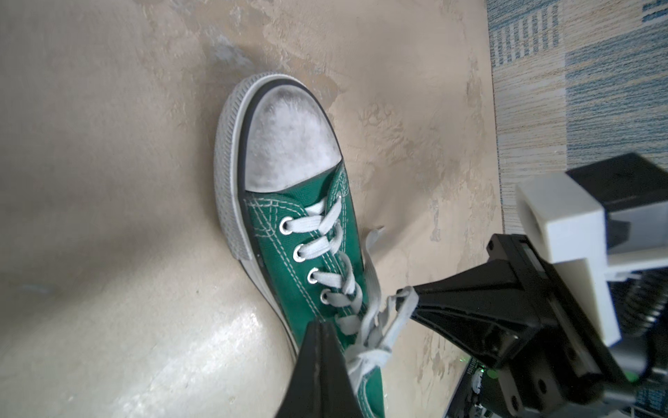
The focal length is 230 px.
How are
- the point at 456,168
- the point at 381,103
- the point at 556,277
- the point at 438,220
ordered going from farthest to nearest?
1. the point at 456,168
2. the point at 438,220
3. the point at 381,103
4. the point at 556,277

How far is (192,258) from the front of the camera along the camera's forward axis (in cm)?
13.0

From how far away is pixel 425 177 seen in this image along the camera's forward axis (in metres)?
0.297

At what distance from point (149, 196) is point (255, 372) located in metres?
0.122

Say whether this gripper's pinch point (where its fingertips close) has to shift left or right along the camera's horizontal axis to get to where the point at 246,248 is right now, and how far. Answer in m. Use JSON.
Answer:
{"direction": "left", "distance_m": 0.039}

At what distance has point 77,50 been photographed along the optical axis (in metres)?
0.101

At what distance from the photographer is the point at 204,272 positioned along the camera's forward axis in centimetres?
13.4

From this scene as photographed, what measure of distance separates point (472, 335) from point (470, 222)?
27.6 cm

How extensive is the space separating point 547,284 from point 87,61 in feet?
0.895

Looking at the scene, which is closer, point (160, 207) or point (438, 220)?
point (160, 207)

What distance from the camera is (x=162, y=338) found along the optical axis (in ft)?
0.400

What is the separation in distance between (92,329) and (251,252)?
74 mm

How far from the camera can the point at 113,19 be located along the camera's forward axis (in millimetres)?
108

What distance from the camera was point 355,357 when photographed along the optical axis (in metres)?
0.127

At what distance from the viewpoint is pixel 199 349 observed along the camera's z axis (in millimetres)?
133

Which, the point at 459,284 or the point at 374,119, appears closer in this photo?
the point at 459,284

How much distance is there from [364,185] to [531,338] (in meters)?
0.150

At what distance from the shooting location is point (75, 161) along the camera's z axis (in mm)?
101

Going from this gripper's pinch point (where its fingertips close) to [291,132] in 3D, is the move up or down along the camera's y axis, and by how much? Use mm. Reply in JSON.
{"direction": "up", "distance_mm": 84}

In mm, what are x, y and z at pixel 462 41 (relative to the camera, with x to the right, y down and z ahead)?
(226, -238, 371)

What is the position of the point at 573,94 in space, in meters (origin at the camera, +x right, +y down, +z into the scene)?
(0.470, -0.186, 0.434)

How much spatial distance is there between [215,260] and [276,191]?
59 millimetres

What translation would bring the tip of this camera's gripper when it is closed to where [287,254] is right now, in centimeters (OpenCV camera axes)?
(-1.7, -2.4, 3.1)

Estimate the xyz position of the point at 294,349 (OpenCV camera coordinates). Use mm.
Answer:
(-20, 101, 170)

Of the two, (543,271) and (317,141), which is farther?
(543,271)

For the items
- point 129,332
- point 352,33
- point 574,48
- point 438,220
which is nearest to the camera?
point 129,332

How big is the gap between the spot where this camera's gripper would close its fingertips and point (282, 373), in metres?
0.102
